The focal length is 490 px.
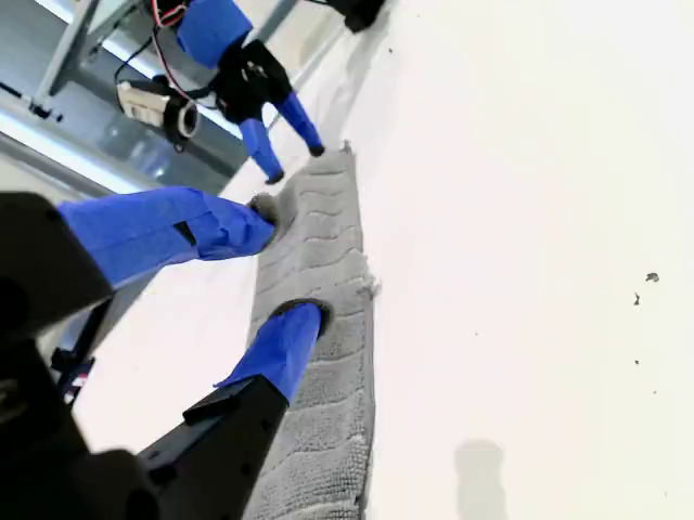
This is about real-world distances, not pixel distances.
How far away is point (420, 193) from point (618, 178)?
129 millimetres

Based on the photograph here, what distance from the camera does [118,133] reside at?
3081 mm

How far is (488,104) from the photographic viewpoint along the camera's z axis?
30.3cm

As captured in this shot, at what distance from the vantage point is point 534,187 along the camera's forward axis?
230 millimetres

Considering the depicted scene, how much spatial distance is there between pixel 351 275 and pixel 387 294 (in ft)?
0.11

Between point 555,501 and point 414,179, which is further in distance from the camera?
point 414,179

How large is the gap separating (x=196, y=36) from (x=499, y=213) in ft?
1.13

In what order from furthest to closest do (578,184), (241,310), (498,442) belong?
(241,310) > (578,184) > (498,442)

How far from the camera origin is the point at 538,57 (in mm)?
287

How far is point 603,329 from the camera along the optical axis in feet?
0.55

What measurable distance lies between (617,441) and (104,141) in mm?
3433

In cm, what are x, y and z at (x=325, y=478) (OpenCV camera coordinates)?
(-1.1, 9.5, 21.3)

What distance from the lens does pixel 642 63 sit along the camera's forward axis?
218mm

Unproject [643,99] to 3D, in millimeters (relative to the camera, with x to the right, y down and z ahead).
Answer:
(123, -68, 207)

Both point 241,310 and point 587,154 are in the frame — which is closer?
point 587,154

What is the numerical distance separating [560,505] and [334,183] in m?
0.30

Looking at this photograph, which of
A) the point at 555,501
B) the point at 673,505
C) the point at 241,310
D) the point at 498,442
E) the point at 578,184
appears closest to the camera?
the point at 673,505

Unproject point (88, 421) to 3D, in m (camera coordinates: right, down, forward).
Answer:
(-0.341, 0.211, 0.639)

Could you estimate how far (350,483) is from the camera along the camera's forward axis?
0.21 m

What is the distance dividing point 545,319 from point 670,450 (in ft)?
0.20

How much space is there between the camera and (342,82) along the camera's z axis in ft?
1.91

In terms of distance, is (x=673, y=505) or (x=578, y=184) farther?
(x=578, y=184)

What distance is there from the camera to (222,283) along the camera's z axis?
19.87 inches
